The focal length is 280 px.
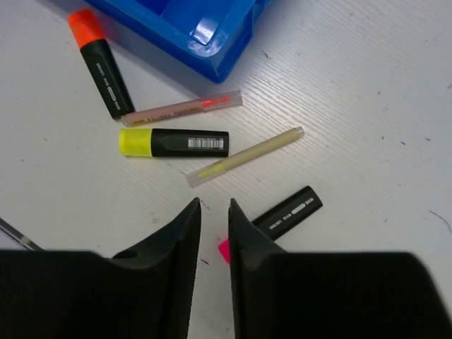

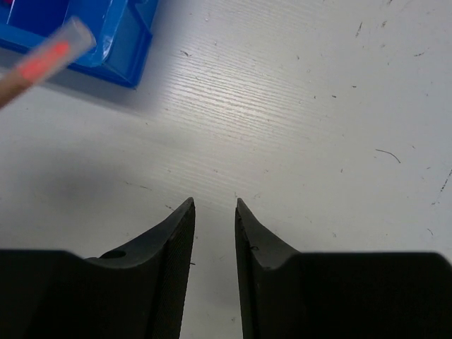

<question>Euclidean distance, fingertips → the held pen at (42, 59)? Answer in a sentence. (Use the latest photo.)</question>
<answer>From the fingertips, the distance to the held pen at (42, 59) comes to 11.3cm.</answer>
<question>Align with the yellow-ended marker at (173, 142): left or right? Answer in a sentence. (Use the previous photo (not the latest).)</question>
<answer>The side of the gripper that the yellow-ended marker at (173, 142) is on is the left.</answer>
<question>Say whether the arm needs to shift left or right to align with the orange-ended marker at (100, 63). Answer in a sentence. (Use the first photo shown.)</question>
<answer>Relative to the gripper, the orange-ended marker at (100, 63) is on the left.</answer>
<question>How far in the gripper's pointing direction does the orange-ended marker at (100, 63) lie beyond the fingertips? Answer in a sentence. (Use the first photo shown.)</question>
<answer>For the fingertips to be even with the orange-ended marker at (100, 63), the arm must advance 16.4cm.</answer>
